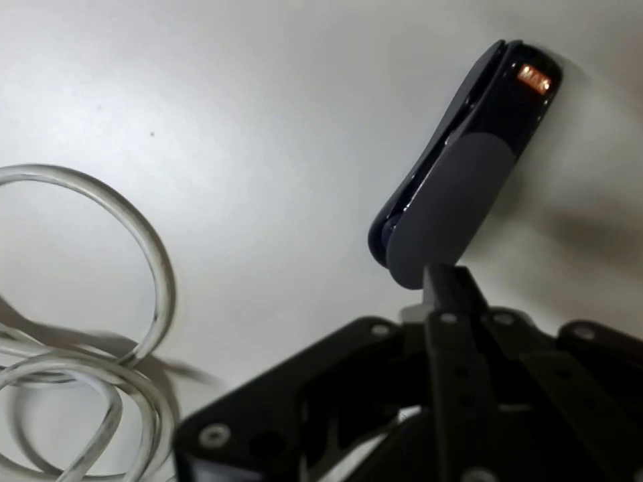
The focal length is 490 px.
Give me the range from the camera to the stapler near (513, 100). I need it in centimetres.
22 centimeters
Give me the range from the camera to point (107, 29). I need it in centimetres.
27 centimeters
Give me the range from the camera to point (5, 317). I need it in centimetres.
32 centimeters
Give me the range from the camera to point (407, 221). I need it in centimetres.
23 centimeters
Give me the range from the camera to point (39, 114). I need it in centimetres.
28 centimeters
Give me the range from the camera to point (233, 22). I need it in centimetres.
26 centimeters
